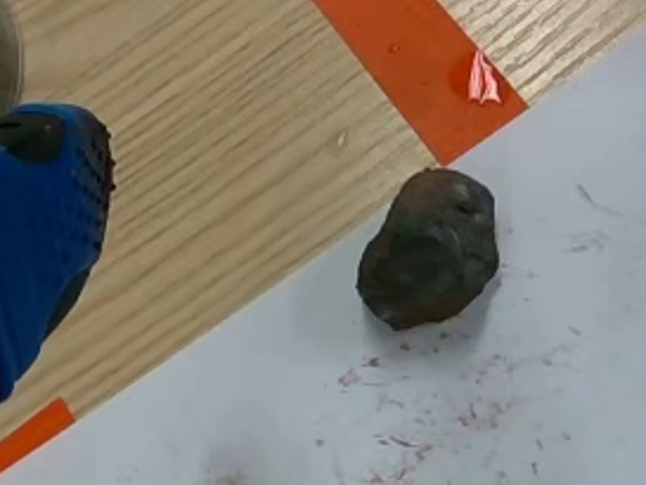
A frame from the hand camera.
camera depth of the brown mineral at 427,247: 5.8 in.
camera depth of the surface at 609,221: 6.4 in.
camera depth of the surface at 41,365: 7.1 in.
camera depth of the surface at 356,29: 7.3 in.
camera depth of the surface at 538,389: 6.2 in.
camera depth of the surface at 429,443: 6.2 in.
